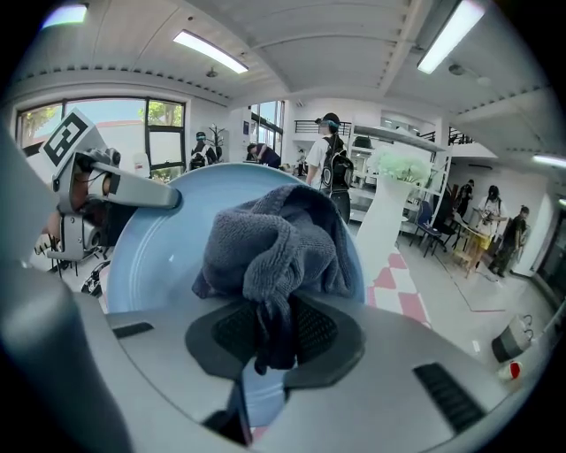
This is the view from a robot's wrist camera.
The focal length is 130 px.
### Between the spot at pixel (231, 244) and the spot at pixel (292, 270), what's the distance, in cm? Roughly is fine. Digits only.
4

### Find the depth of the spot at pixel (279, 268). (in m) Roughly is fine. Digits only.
0.07

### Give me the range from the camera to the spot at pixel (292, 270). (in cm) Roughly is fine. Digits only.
9

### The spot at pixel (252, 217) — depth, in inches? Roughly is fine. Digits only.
3

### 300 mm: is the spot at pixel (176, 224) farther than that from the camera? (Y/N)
N

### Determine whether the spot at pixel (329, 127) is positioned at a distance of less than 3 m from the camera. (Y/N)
Y

